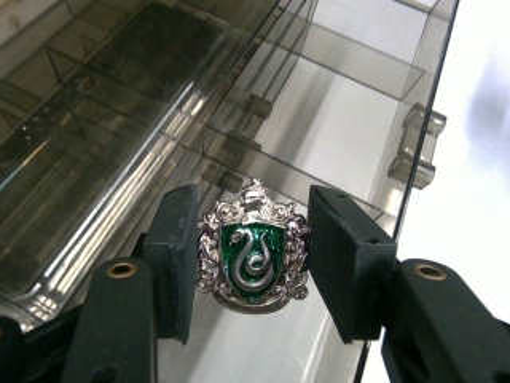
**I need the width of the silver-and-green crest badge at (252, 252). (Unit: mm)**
28 millimeters.

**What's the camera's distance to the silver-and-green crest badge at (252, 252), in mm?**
87 millimeters.

